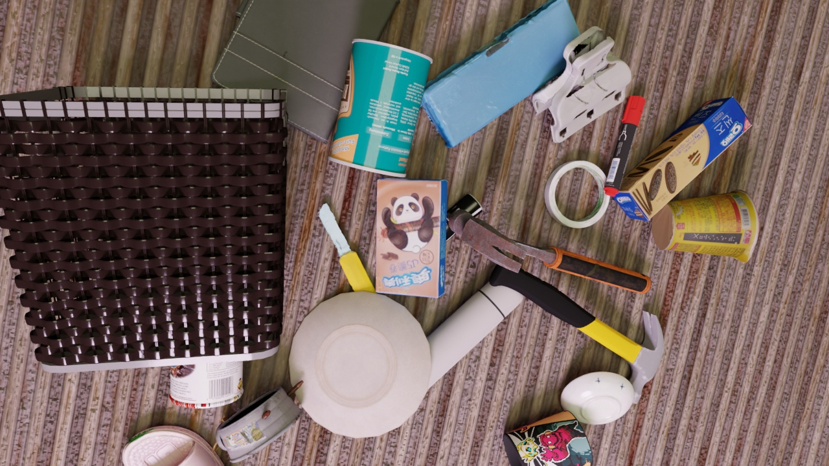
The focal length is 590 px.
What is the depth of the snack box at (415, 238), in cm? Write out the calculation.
Edges: (412, 179), (409, 296)
True size ~ 15.2 cm
Size in pixels = sqrt((412 - 409)**2 + (296 - 179)**2) = 117 px
Distance from the camera = focal length * true size / size in pixels = 590 * 15.2 / 117 = 76.6 cm
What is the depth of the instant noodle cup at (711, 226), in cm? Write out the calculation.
Edges: (652, 218), (758, 234)
True size ~ 15.3 cm
Size in pixels = sqrt((758 - 652)**2 + (234 - 218)**2) = 107 px
Distance from the camera = focal length * true size / size in pixels = 590 * 15.3 / 107 = 84.4 cm
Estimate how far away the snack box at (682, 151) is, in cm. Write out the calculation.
Edges: (623, 211), (739, 104)
True size ~ 22.4 cm
Size in pixels = sqrt((739 - 623)**2 + (211 - 104)**2) = 158 px
Distance from the camera = focal length * true size / size in pixels = 590 * 22.4 / 158 = 83.6 cm
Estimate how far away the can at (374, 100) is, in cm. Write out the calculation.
Edges: (393, 45), (364, 170)
True size ~ 15.7 cm
Size in pixels = sqrt((393 - 364)**2 + (170 - 45)**2) = 128 px
Distance from the camera = focal length * true size / size in pixels = 590 * 15.7 / 128 = 72.4 cm
